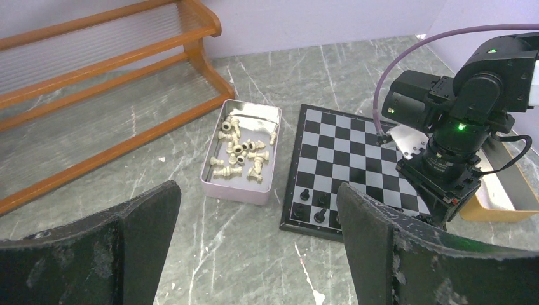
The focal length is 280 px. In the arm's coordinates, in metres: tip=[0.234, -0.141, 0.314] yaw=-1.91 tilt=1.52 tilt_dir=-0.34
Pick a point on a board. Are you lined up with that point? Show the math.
Board: pixel (337, 155)
Where the gripper would land, going straight down: (241, 289)
Error right in the picture ≈ 0.168 m
Error up in the picture ≈ 0.239 m
Picture right, in the arm's axes = (cos(yaw), sin(yaw)) = (cos(-1.91), sin(-1.91)) = (-0.333, -0.943)
Picture up, in the arm's axes = (-sin(yaw), cos(yaw)) = (0.943, -0.333)
Move = error right · picture right + error up · picture up = 0.168 · (-0.333, -0.943) + 0.239 · (0.943, -0.333) = (0.169, -0.238) m
Target = tip + move = (0.234, -0.141) + (0.169, -0.238) = (0.403, -0.379) m
Length of the move = √(0.169² + (-0.238)²) = 0.292 m
Lined up (within 0.02 m)? 0.292 ≥ 0.02, so no
